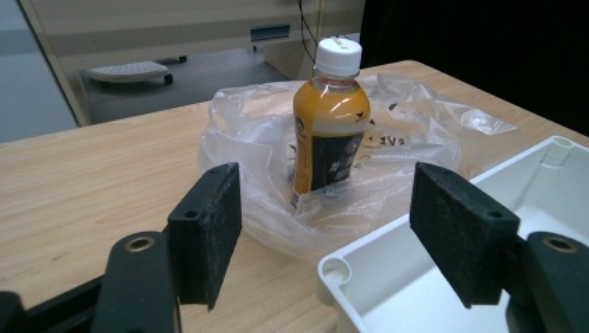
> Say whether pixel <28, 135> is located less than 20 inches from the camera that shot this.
no
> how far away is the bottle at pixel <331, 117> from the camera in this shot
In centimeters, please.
20.6 centimeters
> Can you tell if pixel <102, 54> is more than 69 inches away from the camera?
no
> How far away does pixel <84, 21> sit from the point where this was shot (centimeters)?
107.9 centimeters
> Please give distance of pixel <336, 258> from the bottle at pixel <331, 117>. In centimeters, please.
9.3 centimeters
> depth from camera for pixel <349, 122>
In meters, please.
0.209 meters
